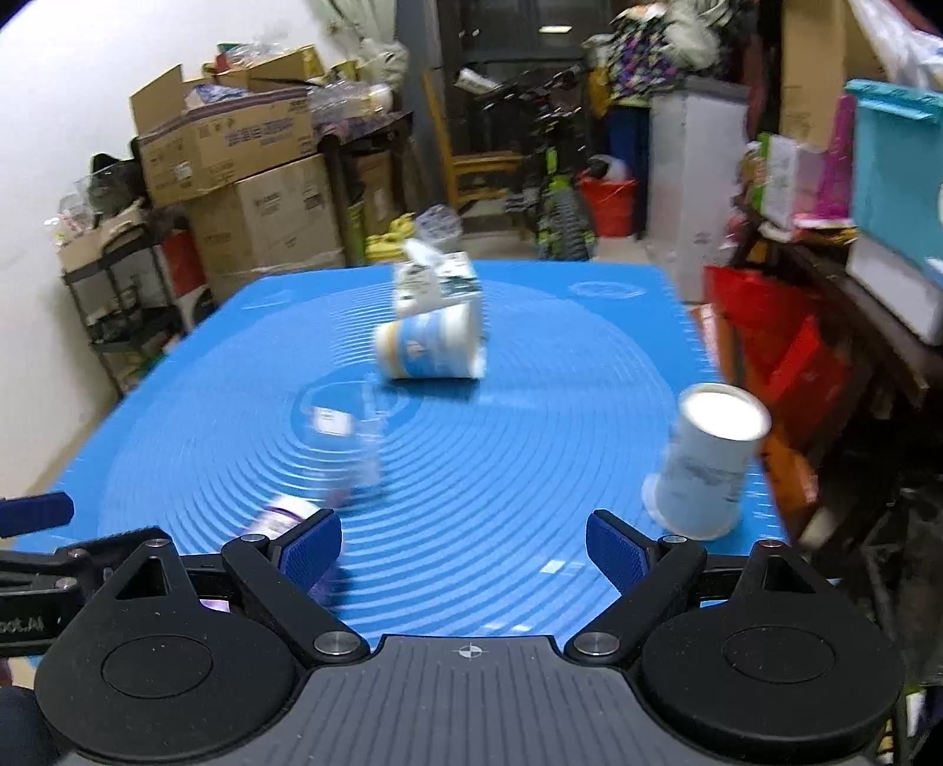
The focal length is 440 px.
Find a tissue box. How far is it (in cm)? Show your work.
Position in the image: (420, 288)
Edge pixels: (393, 287), (479, 281)
Size in the image = √((479 - 393)² + (287 - 281)²) = 86 px
Actual size ≈ 9.1 cm
Distance from the camera = focal length · actual size / size in the image = 440 · 9.1 / 86 = 46.6 cm
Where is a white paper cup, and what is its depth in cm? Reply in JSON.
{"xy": [722, 426], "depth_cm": 21.1}
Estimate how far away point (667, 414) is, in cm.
33.8
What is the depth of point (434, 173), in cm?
206.9
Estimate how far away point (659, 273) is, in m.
0.564
